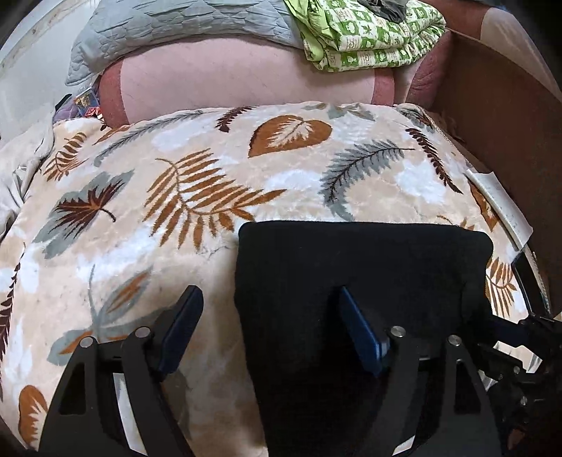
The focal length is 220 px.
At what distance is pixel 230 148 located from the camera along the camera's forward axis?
279 mm

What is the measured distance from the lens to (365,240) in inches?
4.93

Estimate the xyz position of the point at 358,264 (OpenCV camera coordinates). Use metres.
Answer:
(0.051, 0.020, 0.116)

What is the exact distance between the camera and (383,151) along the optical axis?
0.288 meters

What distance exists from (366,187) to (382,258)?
5.75 inches

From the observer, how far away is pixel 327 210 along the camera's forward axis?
214 mm

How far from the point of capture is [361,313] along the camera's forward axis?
80 millimetres

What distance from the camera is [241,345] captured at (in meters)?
0.136

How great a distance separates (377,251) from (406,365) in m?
0.082

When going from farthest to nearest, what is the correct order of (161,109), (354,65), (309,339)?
(161,109) → (354,65) → (309,339)

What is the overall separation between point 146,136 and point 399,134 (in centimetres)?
46.8

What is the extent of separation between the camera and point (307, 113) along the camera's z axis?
37.4 centimetres

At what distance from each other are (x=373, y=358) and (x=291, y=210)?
0.165m

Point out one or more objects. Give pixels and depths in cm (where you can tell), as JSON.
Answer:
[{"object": "leaf-print blanket", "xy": [175, 196], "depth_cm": 22.3}, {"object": "pink bolster", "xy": [246, 80], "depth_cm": 38.9}, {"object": "grey quilt", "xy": [183, 32]}, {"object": "green patterned blanket", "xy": [368, 35]}, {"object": "brown headboard", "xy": [502, 141]}, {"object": "black pants", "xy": [362, 281], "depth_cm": 11.2}]

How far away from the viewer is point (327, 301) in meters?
0.106

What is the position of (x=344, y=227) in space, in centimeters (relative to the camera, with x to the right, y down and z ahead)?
(4.7, -0.2, 13.3)

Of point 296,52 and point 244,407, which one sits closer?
point 244,407

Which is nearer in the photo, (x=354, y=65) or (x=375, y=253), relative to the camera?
(x=375, y=253)
